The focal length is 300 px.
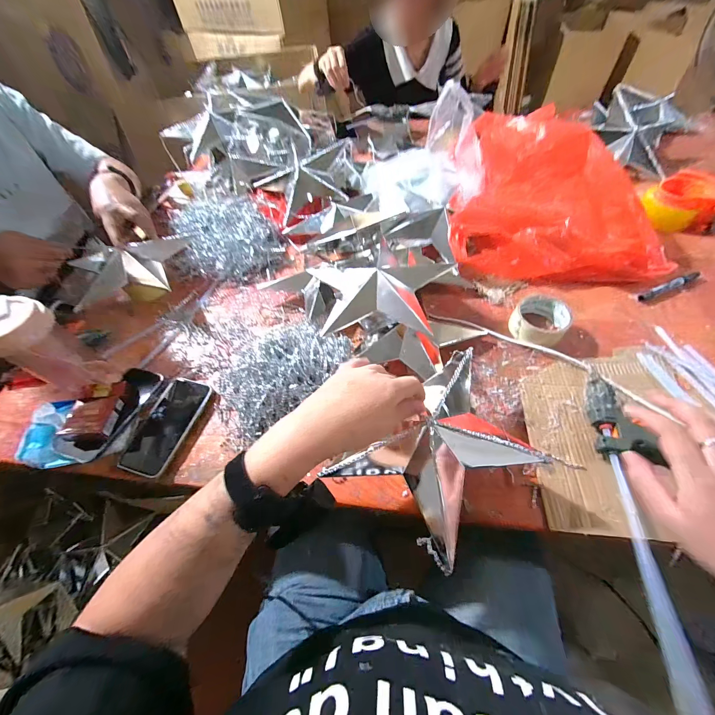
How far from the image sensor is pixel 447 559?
0.300 m

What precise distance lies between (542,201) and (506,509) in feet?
1.811

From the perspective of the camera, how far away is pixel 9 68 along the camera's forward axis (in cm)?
117.2

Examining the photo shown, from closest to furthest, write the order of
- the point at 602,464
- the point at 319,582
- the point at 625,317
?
1. the point at 602,464
2. the point at 319,582
3. the point at 625,317

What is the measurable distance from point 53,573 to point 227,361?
1.112 meters

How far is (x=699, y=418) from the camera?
268 millimetres

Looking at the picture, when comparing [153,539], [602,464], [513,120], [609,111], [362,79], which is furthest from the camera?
[362,79]

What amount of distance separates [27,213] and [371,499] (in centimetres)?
110.2

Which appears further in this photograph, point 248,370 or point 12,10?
point 12,10

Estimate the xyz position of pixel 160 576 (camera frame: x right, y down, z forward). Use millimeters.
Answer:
(-152, 169, 235)

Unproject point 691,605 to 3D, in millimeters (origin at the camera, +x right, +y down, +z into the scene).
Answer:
(310, 229, 281)

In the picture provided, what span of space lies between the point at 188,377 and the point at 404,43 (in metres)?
1.222

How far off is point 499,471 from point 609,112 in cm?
99.4

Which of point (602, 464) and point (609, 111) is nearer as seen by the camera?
point (602, 464)

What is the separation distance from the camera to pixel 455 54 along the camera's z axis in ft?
3.512

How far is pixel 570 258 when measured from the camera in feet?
1.837

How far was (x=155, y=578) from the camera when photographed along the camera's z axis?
23.4 centimetres

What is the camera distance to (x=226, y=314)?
24.41 inches

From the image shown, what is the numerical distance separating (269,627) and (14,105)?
122.1cm

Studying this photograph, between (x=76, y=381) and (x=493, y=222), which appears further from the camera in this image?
(x=493, y=222)

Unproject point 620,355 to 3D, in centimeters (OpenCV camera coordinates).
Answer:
(42.4, -0.3, 49.0)

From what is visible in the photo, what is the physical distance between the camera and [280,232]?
74.3 centimetres

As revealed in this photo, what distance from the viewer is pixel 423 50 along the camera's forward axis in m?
1.010
